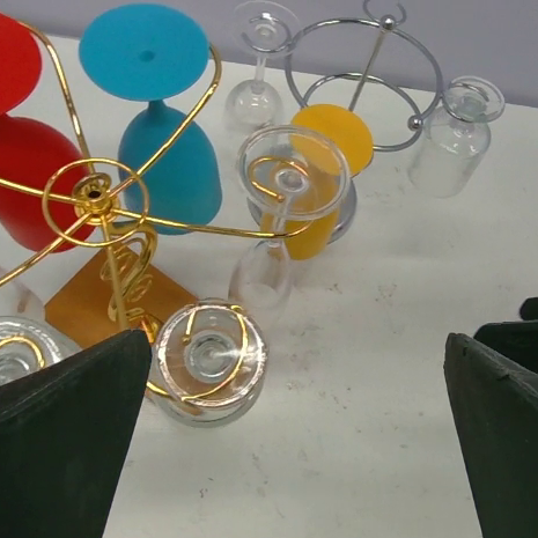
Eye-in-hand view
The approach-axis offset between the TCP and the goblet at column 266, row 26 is 39.3 centimeters.
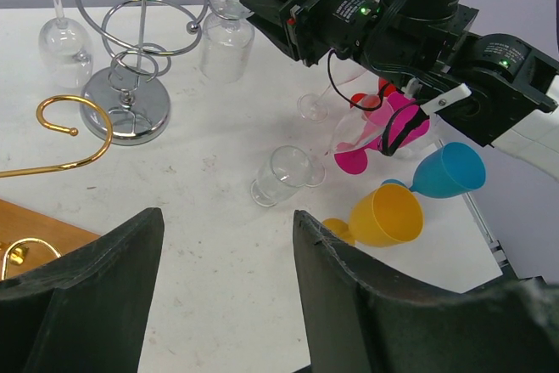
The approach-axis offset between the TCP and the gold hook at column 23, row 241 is 15.2 centimeters.
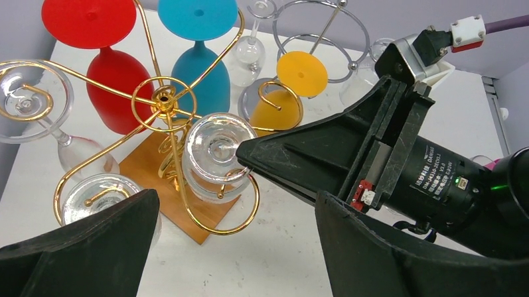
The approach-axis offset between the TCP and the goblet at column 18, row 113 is 7.9 centimeters.
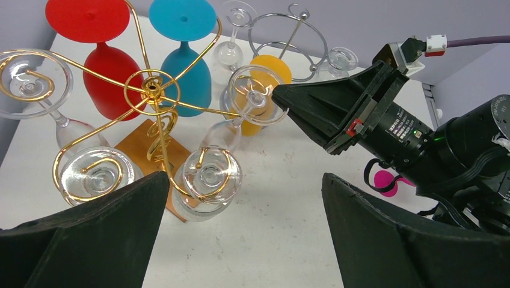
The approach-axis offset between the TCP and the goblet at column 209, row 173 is 5.4 centimeters.
